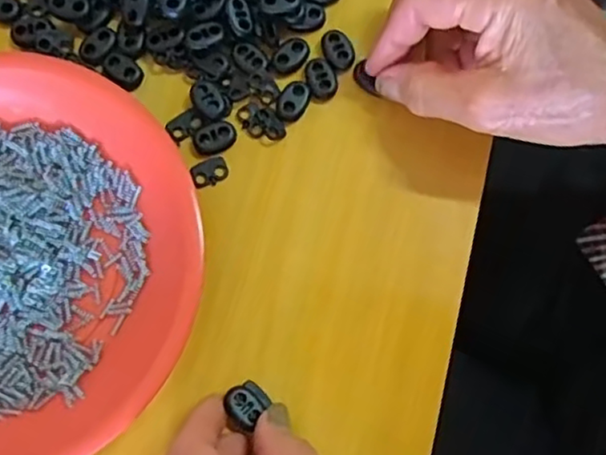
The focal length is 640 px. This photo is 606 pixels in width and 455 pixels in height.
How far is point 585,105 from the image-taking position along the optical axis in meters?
0.265

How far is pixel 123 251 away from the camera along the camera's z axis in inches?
12.25

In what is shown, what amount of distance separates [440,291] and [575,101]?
0.362 ft

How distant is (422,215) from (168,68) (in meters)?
0.152

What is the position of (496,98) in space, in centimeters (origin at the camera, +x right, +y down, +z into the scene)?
(8.3, -5.5, 27.2)

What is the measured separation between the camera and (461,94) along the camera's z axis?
11.03 inches

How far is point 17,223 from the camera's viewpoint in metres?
0.306

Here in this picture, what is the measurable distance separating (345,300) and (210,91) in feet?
0.410

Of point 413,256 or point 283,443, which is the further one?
point 413,256

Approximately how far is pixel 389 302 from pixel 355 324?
0.020 meters

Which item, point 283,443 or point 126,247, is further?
point 126,247

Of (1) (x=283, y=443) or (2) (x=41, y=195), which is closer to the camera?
(1) (x=283, y=443)

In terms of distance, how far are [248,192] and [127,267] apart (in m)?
0.070

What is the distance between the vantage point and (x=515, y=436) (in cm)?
37.0

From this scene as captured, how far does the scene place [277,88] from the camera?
32.9 cm

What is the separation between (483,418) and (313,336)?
136 mm

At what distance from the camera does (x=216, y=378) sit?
0.981 feet

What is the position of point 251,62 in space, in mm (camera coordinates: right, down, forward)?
(-27, -86, 330)

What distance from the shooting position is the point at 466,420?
1.242 feet

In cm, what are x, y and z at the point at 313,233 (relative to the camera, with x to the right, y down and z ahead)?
(0.5, 0.3, 32.2)

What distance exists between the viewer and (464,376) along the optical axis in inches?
15.51
